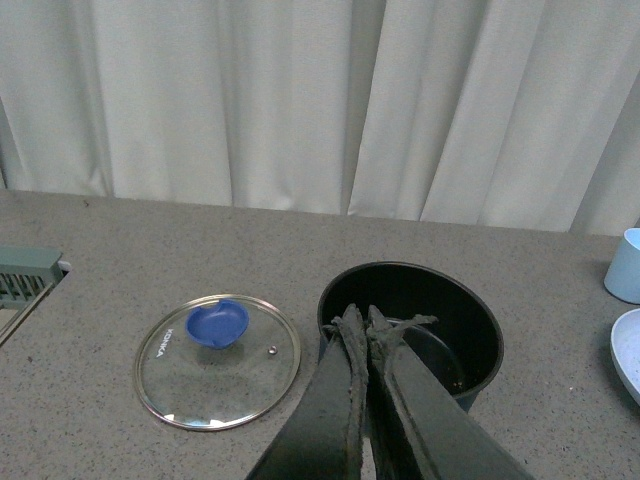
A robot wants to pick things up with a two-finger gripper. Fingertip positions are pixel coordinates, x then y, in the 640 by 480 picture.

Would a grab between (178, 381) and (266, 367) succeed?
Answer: No

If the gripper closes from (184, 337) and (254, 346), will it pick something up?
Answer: Yes

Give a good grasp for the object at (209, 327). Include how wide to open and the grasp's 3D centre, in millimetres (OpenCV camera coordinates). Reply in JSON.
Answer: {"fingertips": [[178, 349], [259, 336]], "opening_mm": 82, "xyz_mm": [-102, 98, 408]}

